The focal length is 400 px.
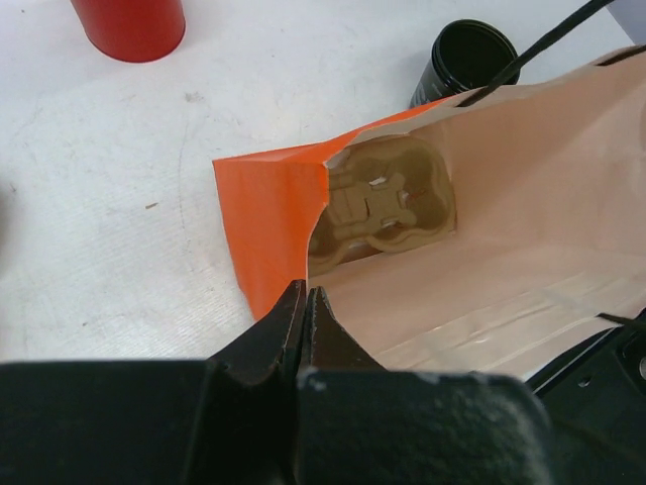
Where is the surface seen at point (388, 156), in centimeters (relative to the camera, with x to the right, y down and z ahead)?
(6.4, -8.6, 37.6)

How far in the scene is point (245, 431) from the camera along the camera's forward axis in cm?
5.2

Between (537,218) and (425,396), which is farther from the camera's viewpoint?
(537,218)

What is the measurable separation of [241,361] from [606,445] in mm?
492

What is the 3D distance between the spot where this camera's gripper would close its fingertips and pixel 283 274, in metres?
0.037

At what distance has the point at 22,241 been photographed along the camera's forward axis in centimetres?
35.7

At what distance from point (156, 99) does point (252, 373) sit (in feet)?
1.390

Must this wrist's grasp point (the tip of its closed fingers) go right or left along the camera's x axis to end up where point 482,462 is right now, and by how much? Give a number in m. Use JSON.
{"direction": "right", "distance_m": 0.017}

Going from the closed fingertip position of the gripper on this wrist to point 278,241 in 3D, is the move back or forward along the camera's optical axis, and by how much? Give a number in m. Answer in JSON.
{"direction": "forward", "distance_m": 0.033}

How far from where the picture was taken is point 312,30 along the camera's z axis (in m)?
0.479

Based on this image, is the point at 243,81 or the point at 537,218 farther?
the point at 243,81

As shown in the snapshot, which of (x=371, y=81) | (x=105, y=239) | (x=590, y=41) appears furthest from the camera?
(x=590, y=41)

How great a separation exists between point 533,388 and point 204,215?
0.385 meters

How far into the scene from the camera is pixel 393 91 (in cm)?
47.7

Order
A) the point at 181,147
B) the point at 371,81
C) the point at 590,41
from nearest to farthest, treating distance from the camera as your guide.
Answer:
1. the point at 181,147
2. the point at 371,81
3. the point at 590,41

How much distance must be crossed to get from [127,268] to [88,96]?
0.616 feet

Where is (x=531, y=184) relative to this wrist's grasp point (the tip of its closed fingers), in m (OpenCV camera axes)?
(0.165, -0.065, 0.151)

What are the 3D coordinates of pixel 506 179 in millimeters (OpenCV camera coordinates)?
(151, -55, 321)

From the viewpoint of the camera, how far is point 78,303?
353 mm

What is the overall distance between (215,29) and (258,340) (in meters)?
0.466

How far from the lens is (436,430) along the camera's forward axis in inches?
1.17

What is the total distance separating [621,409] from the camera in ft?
1.392

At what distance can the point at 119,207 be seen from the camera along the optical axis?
0.381m

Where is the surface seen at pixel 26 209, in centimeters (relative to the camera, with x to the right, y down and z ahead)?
(-27.4, -3.5, 36.5)

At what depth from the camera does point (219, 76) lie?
1.441 ft

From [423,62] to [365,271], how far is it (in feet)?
0.974

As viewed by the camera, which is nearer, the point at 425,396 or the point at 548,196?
the point at 425,396
